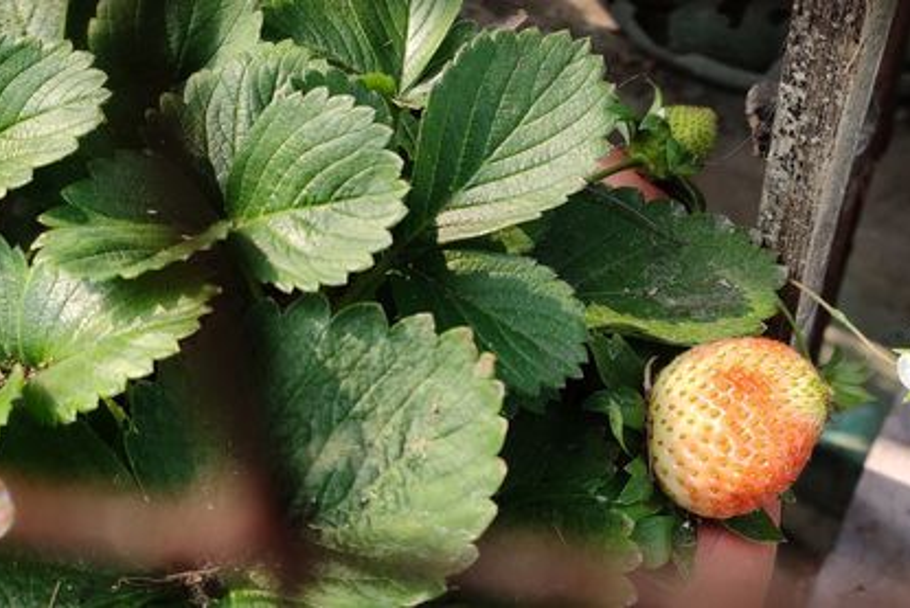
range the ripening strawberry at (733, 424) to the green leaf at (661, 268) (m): 0.044
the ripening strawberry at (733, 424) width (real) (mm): 37
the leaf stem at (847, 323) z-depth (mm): 463
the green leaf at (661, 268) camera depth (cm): 46.3
